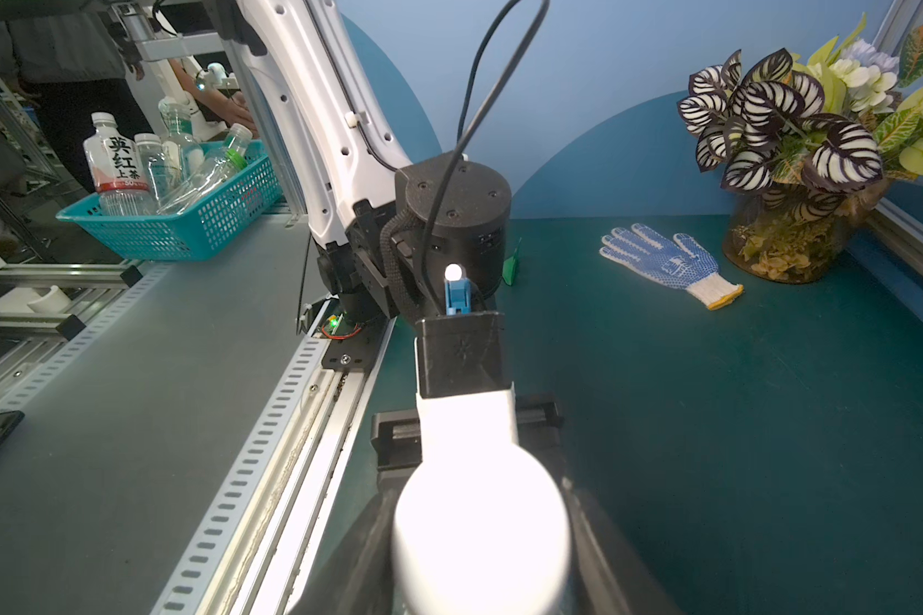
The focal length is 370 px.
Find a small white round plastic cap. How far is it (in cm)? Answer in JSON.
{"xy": [480, 539], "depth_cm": 7.7}
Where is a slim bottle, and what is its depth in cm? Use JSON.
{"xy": [117, 169], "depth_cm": 68.1}
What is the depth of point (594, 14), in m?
0.562
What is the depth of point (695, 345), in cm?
49.8
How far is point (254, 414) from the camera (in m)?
0.467
